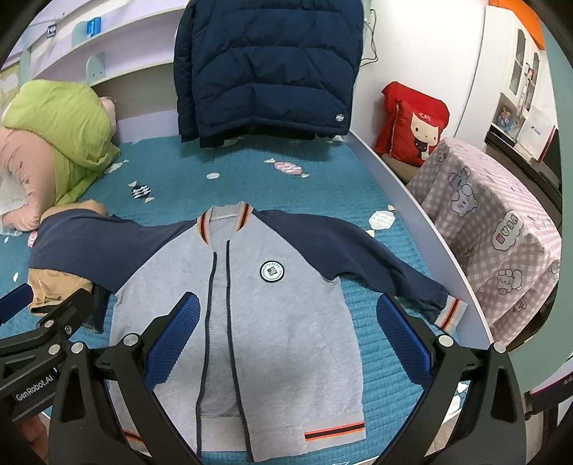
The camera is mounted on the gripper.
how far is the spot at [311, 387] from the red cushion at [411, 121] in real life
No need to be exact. Close to 111 centimetres.
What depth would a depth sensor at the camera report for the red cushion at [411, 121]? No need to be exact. About 83 centimetres.
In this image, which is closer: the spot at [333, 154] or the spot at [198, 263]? the spot at [198, 263]
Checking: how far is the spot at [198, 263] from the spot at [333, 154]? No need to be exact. ~65 centimetres
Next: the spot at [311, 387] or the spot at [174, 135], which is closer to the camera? The closer one is the spot at [311, 387].
